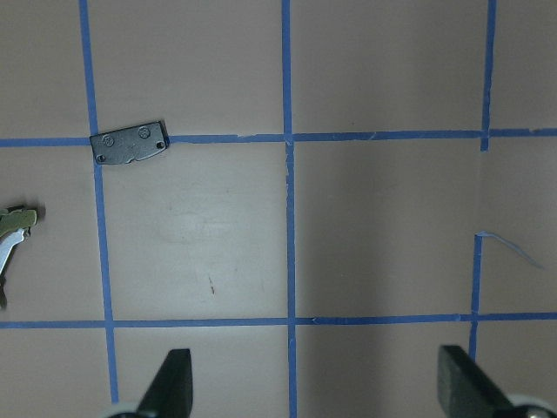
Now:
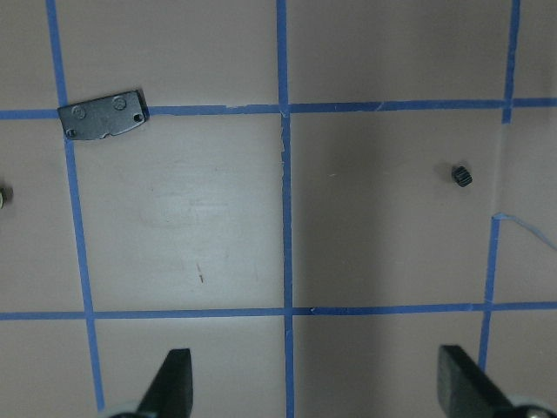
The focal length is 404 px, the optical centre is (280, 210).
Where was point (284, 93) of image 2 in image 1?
[288, 124]
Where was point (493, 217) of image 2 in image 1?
[476, 234]
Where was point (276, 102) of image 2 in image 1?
[281, 132]
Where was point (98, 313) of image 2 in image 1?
[117, 322]
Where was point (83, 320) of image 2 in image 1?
[103, 329]
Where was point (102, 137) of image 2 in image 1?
[127, 162]
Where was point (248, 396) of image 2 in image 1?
[254, 402]
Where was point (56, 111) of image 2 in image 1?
[88, 139]
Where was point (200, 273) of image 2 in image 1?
[212, 284]
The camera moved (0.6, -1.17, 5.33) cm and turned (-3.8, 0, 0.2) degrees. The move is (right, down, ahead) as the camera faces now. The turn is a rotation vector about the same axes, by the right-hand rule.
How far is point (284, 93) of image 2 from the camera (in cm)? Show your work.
Same point in image 1: (288, 124)
Lens distortion: small
Without the rotation = (288, 124) rotated by (3.8, 0, -0.2) degrees = (288, 96)
Parallax in x = 288 − 284 = 4 px, too small to triangulate
Depth by eye ≈ 43.6 cm
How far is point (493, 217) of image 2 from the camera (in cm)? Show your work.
Same point in image 1: (476, 234)
Lens distortion: small
Without the rotation = (476, 234) rotated by (3.8, 0, -0.2) degrees = (476, 206)
Parallax in x = 476 − 493 = -17 px
Pixels from centre = 476 − 280 = 196 px
Depth = (focal length × move right − pixels from centre × move ahead) / parallax = (404 × 0.6 − 196 × 5.33) / (-17) = (242.4 − 1044.68) / (-17) = -802.28 / (-17) = 47.2 cm
